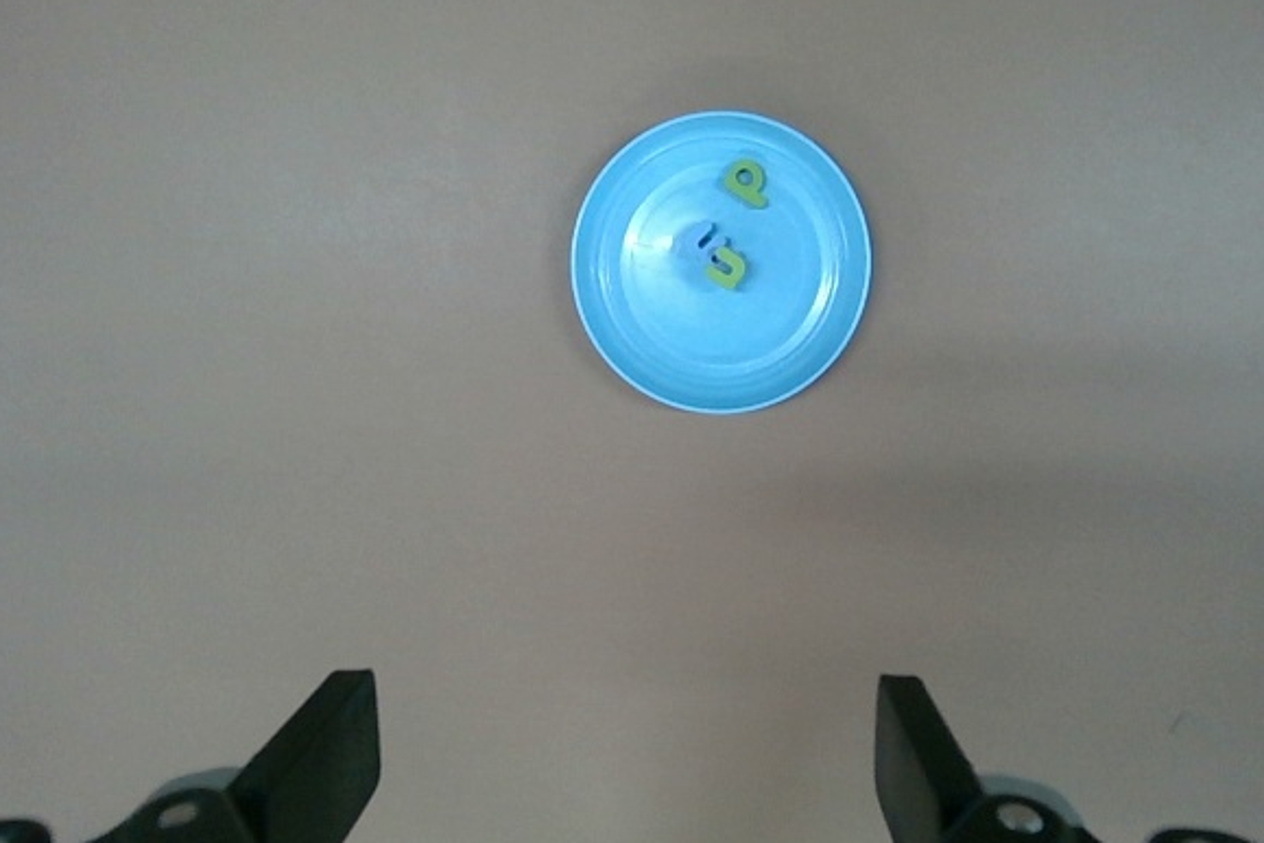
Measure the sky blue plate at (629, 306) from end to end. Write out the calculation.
Actual span ≈ 20.3 cm
Endpoints: (570, 263), (872, 263)
Span in pixels = 872 − 570 = 302 px
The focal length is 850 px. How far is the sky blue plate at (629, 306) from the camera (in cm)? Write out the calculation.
Depth = focal length × actual span ÷ span in pixels = 850 × 20.3 ÷ 302 = 57.1 cm
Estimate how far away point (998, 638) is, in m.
0.627
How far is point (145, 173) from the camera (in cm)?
59.3
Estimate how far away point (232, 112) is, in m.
0.585
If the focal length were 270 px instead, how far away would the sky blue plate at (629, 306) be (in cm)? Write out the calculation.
Depth = focal length × actual span ÷ span in pixels = 270 × 20.3 ÷ 302 = 18.1 cm
